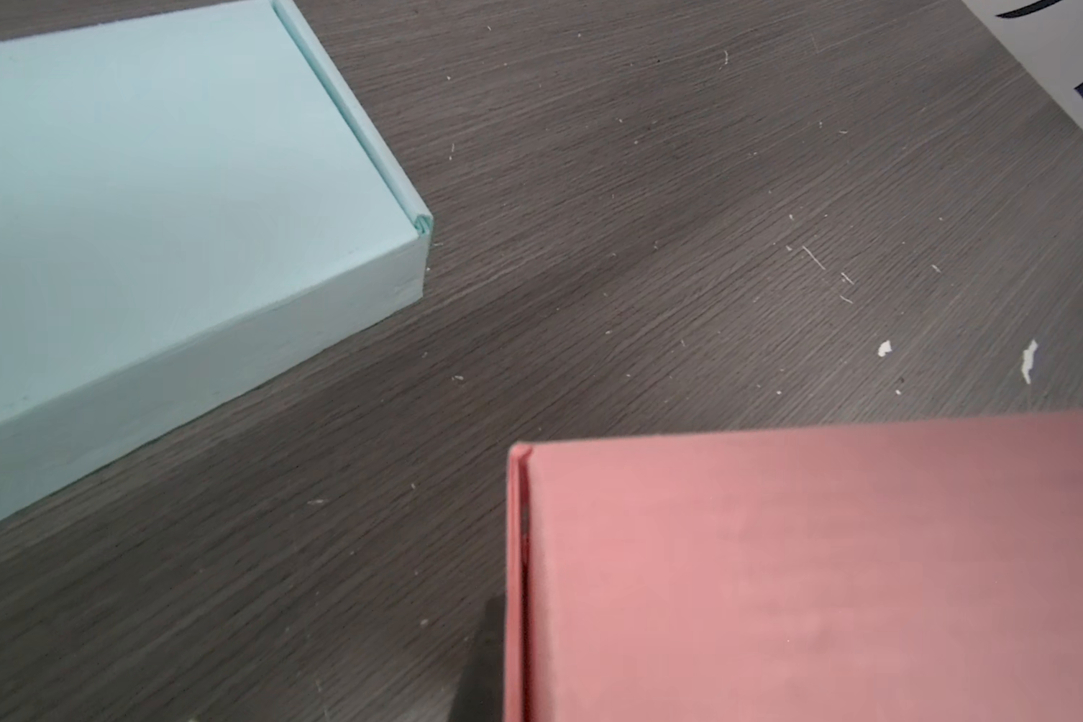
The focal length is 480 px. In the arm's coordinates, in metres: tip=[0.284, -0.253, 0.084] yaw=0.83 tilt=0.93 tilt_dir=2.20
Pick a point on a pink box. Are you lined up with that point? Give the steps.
Pink box: pixel (841, 613)
Going straight down, the gripper lands at: (521, 631)
Offset right in the image: about 0.027 m
Offset up in the image: about 0.004 m
Image right, in the arm's axes = (cos(yaw), sin(yaw)) = (cos(0.83), sin(0.83)) = (0.675, 0.738)
Image up, in the arm's axes = (-sin(yaw), cos(yaw)) = (-0.738, 0.675)
Move = offset right * image right + offset up * image up = 0.027 * (0.675, 0.738) + 0.004 * (-0.738, 0.675) = (0.015, 0.023) m
Target = tip + move = (0.284, -0.253) + (0.015, 0.023) = (0.299, -0.230) m
Length of the move = sqrt(0.015^2 + 0.023^2) = 0.027 m
Lined up (within 0.02 m)? 0.027 >= 0.02, so no
